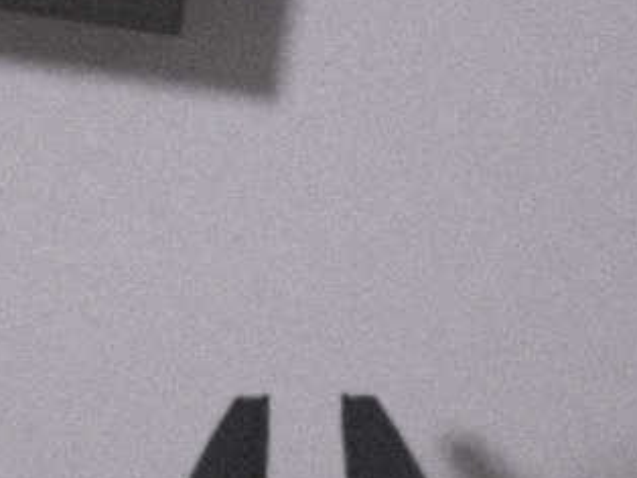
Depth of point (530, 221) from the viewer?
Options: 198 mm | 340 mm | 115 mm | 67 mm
198 mm
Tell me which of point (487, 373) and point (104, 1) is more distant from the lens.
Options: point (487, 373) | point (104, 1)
point (487, 373)
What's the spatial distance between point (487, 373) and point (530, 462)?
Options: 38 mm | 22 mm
22 mm
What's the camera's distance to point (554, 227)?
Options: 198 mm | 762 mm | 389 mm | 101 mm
198 mm
